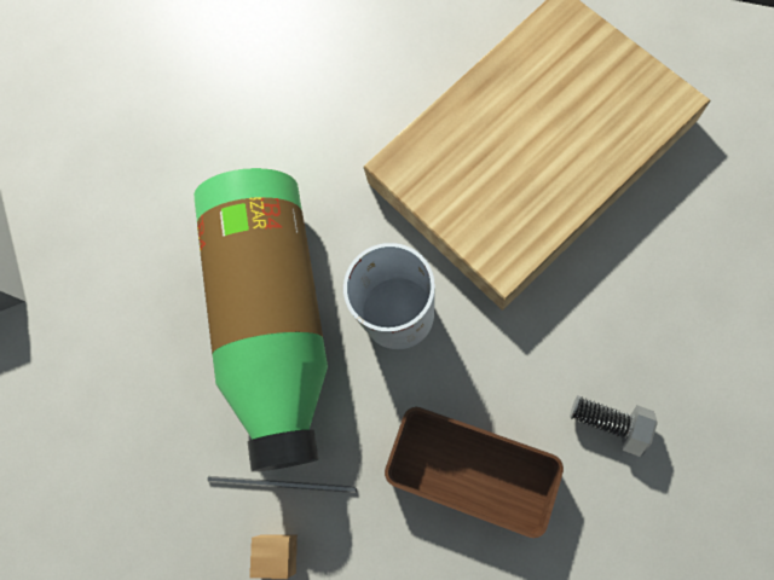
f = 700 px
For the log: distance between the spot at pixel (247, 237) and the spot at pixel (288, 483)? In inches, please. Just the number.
4.6
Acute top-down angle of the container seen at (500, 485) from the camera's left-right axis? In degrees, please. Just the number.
20
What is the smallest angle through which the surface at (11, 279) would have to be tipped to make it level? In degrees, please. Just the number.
90
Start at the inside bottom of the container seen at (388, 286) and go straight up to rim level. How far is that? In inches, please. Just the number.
1.8
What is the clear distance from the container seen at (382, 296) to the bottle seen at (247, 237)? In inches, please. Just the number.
0.7
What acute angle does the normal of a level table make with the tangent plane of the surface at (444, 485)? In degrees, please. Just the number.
90
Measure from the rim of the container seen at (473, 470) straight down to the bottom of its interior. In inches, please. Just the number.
0.7
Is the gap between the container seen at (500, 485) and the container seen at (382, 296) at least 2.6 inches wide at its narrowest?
no
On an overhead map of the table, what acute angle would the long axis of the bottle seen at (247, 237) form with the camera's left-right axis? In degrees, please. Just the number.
79
